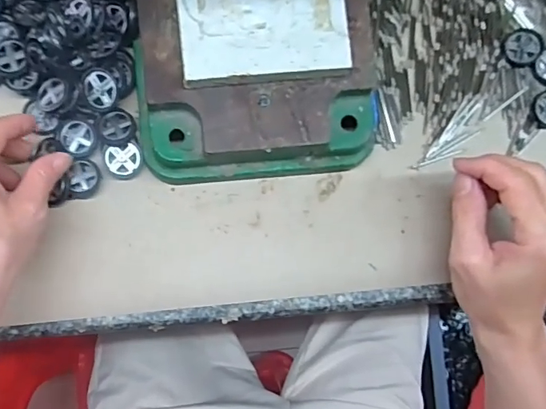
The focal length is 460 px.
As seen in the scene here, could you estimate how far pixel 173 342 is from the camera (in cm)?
60.0

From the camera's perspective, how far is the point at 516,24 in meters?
0.399

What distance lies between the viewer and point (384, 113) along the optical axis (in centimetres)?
37.1

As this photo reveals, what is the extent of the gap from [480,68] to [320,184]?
15.0cm

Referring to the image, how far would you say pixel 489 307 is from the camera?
1.036 feet

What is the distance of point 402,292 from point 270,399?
25.1 centimetres

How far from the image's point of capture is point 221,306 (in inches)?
12.86

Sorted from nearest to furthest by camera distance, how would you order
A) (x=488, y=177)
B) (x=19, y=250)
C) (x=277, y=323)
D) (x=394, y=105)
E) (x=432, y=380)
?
(x=19, y=250)
(x=488, y=177)
(x=394, y=105)
(x=432, y=380)
(x=277, y=323)

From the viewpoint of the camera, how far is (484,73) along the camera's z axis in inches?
15.39

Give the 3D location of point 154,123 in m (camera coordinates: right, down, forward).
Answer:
(-0.081, -0.053, 0.318)

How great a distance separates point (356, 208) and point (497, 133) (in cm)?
12.1

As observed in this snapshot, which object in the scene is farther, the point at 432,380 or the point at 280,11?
the point at 432,380

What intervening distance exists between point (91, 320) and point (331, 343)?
32.8cm

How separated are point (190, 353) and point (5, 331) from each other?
32.6 cm

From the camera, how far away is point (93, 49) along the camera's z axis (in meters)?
0.330

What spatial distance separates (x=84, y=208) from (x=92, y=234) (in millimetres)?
20

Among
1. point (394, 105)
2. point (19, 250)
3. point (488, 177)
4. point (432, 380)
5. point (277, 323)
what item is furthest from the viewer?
point (277, 323)

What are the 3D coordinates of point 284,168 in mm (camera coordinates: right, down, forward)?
(6, -23, 343)

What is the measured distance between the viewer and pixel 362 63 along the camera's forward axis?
1.101 feet

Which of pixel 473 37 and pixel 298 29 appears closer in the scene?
pixel 298 29

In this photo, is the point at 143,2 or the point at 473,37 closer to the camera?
the point at 143,2

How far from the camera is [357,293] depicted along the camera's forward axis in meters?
0.342

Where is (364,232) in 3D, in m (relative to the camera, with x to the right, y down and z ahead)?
(0.066, 0.023, 0.352)
